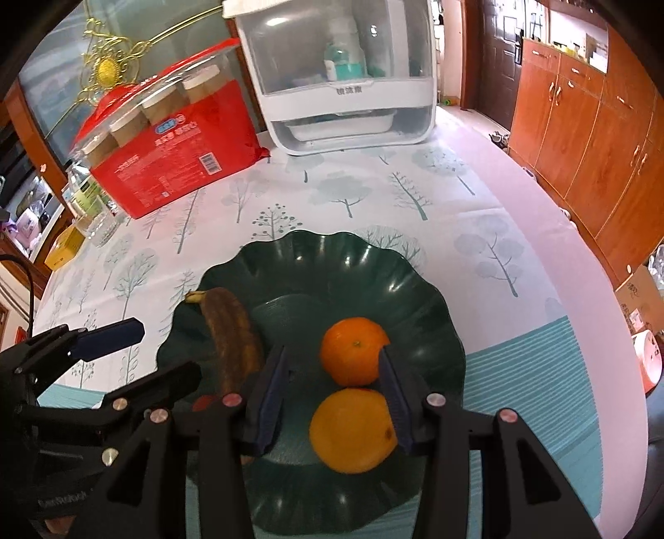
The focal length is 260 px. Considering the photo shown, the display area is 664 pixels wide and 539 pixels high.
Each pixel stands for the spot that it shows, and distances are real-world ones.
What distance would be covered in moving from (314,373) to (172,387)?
0.338 feet

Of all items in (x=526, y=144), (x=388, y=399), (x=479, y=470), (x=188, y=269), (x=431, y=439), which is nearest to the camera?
(x=431, y=439)

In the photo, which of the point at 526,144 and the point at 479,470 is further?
the point at 526,144

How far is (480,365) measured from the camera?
0.537ft

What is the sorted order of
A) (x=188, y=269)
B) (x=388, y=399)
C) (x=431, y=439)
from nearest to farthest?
(x=431, y=439), (x=388, y=399), (x=188, y=269)

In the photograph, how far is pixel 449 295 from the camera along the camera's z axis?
7.84 inches

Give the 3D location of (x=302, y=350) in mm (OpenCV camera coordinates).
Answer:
(-23, 49, 185)

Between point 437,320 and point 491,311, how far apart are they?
0.07m

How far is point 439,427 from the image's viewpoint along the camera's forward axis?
2.47 inches

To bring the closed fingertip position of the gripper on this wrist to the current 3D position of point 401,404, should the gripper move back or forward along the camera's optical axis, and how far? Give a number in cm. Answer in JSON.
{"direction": "back", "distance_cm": 5.1}

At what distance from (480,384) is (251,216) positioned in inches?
11.74

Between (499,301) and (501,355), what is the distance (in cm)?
4.9

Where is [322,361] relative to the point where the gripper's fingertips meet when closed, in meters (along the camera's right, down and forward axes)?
(-0.008, 0.015, 0.035)

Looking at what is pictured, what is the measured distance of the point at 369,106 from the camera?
0.27m

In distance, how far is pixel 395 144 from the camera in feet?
1.10

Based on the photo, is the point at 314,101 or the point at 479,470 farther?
the point at 314,101

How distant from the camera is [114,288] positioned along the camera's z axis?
10.83 inches

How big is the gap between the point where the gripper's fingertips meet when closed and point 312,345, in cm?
6.0

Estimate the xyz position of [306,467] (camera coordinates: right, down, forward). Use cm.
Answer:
(-1.8, 12.4, 14.0)

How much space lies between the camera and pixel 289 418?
160mm

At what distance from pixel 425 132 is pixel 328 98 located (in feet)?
0.51

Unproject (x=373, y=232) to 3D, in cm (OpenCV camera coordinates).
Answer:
(4.1, -5.3, 24.7)

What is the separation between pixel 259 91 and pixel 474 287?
0.35 metres

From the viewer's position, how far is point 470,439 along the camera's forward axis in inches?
2.42

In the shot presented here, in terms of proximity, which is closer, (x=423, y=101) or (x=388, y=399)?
(x=388, y=399)

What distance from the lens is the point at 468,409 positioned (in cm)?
14.9

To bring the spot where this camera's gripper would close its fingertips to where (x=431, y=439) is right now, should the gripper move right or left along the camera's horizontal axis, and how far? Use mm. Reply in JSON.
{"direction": "right", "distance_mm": 29}
